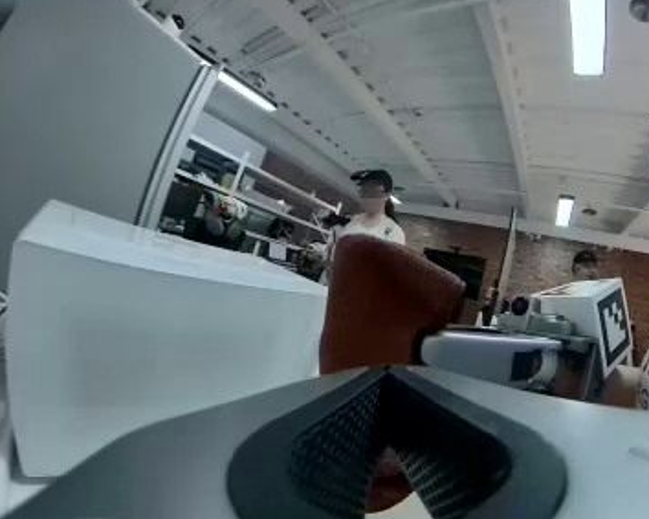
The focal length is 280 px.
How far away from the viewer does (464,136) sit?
2.884 metres

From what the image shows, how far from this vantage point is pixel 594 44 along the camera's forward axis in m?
0.756

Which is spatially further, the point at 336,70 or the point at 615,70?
the point at 336,70

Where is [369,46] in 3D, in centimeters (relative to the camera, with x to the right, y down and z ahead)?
(33.0, -190.3, 205.4)

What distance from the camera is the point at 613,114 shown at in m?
1.397

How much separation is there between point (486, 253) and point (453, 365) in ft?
14.678

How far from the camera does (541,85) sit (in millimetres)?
1587

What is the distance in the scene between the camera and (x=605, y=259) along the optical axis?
297.5 centimetres

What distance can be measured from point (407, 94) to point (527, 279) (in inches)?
129.41

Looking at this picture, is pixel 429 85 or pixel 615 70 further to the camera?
pixel 429 85

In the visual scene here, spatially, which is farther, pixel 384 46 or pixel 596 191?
pixel 596 191

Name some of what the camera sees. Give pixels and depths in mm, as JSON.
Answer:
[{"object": "microwave", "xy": [162, 351], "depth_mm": 284}, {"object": "cloth", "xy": [380, 307], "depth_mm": 154}]

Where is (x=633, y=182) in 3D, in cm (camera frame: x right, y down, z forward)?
(364.8, -87.5, 197.9)

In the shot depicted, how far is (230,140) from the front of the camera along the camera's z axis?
4227 millimetres

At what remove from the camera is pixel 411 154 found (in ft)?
11.712

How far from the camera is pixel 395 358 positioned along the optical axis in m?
0.152

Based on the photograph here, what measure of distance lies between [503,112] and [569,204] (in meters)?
1.451

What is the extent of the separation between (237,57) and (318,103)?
3.808ft
